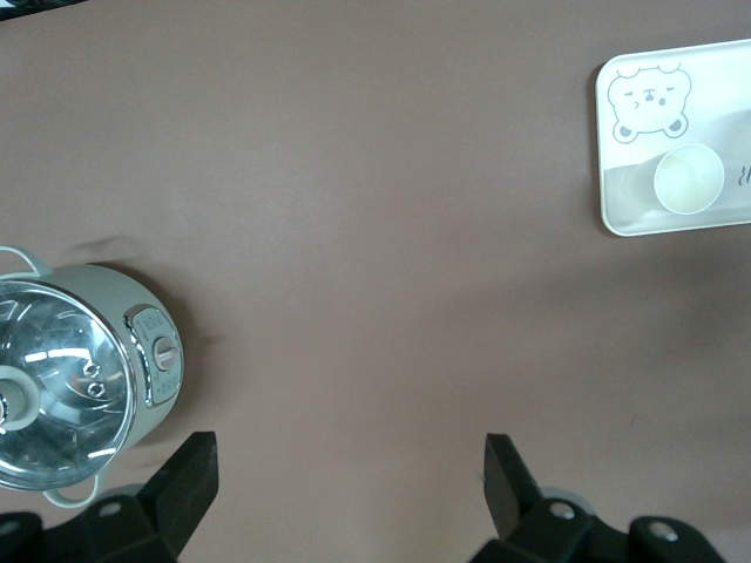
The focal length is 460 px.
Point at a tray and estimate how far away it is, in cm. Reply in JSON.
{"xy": [663, 100], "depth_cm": 56.5}
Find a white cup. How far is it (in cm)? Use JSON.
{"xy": [684, 176], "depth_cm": 51.3}
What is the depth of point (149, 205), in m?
0.597
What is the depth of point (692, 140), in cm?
57.2
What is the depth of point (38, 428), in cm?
53.7
